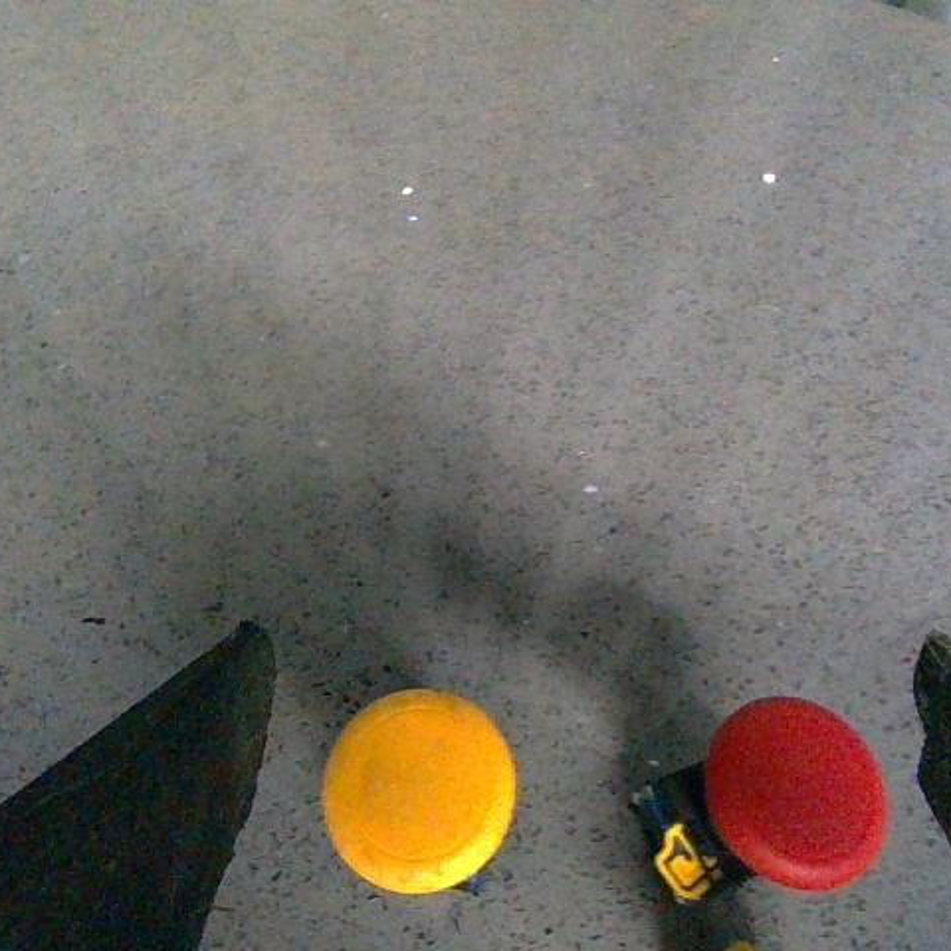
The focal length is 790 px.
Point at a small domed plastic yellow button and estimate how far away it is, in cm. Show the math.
Location: (421, 791)
Edge pixels: (419, 688), (419, 894)
Apparent size = 894 − 688 = 206 px
Real size ≈ 3.8 cm
Distance = focal length × real size / apparent size = 790 × 3.8 / 206 = 14.6 cm
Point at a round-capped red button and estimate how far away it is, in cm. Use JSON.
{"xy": [795, 791], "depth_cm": 15.7}
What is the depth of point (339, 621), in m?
0.24
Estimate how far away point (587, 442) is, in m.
0.29
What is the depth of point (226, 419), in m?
0.28
